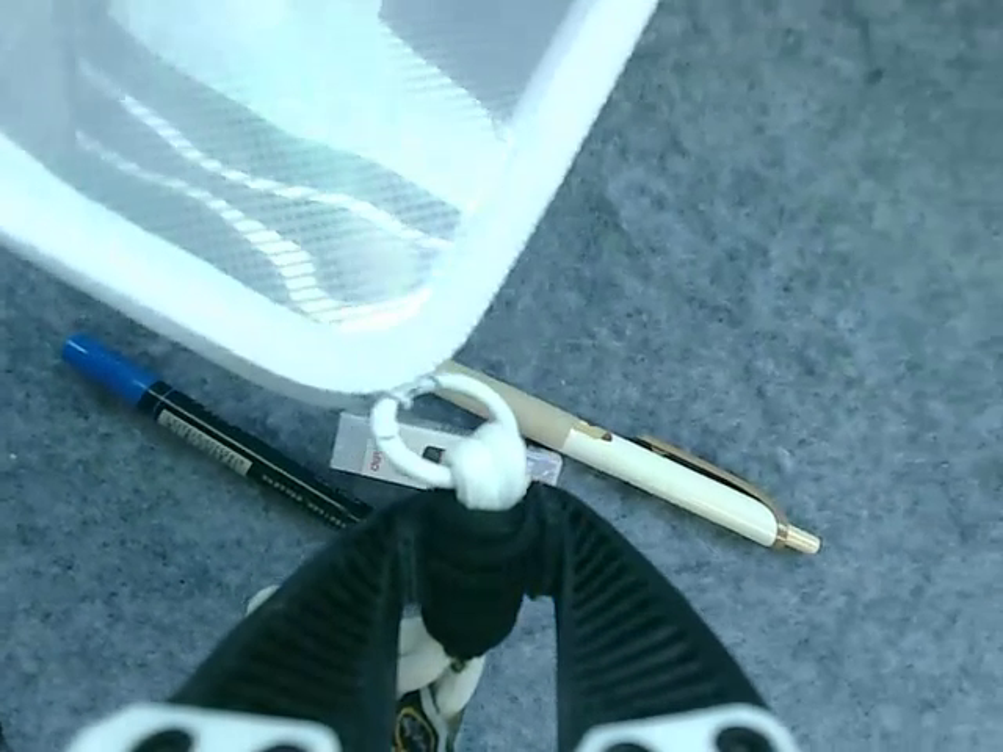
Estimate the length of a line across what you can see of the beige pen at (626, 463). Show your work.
Real size ~ 1.2 cm
Edges: (620, 478), (638, 440)
Apparent size = sqrt((638 - 620)**2 + (478 - 440)**2) = 42 px
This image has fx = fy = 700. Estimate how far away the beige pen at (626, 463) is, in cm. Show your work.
Distance from the camera = focal length * real size / apparent size = 700 * 1.2 / 42 = 20.0 cm
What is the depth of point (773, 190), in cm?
18.7
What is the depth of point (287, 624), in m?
0.09
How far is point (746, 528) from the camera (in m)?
0.19
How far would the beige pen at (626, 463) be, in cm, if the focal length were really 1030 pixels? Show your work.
Distance from the camera = focal length * real size / apparent size = 1030 * 1.2 / 42 = 29.4 cm
